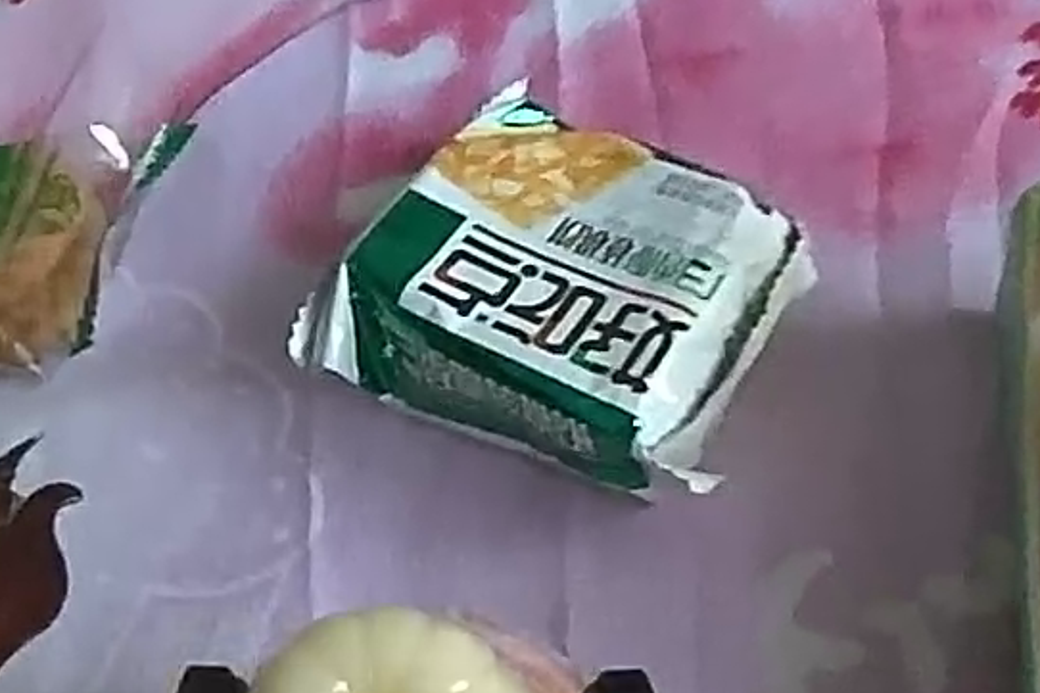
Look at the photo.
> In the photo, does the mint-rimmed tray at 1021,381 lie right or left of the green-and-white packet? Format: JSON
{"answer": "right"}
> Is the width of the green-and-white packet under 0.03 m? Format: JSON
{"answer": false}
